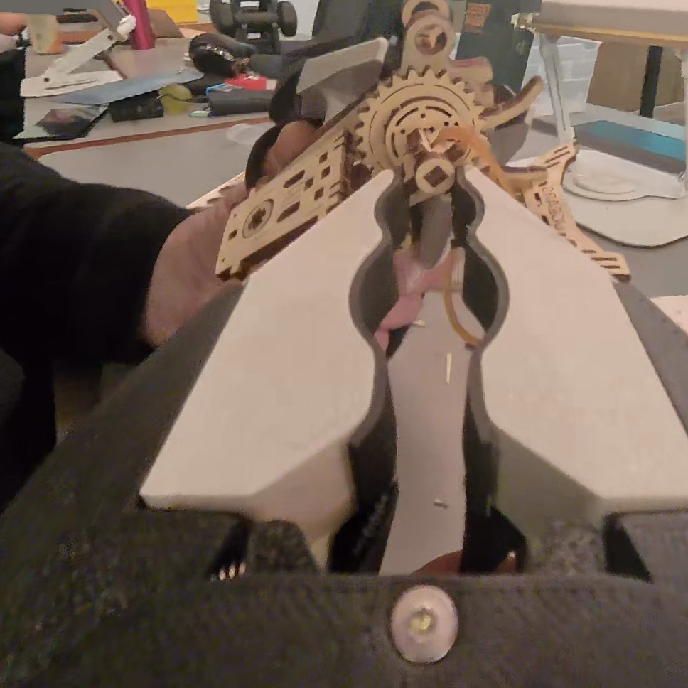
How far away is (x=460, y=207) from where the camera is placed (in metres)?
0.120

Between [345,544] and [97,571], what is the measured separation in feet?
0.578

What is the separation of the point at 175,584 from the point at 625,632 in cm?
4.2

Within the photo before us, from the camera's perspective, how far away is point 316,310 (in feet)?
0.299

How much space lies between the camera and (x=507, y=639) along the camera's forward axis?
0.053 meters

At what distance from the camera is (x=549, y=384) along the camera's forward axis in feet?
0.250

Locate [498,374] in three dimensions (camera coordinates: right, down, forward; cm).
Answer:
(2.2, 0.4, 7.9)

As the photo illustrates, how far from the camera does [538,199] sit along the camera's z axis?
0.149 metres

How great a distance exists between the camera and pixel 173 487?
0.072 m

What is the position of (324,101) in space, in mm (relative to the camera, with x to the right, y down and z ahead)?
(-6, -80, 178)

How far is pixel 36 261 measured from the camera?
30.3 cm

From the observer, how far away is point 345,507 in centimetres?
7.8

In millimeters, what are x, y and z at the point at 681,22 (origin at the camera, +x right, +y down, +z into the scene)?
(240, -226, 339)

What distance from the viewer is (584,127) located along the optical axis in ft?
2.323
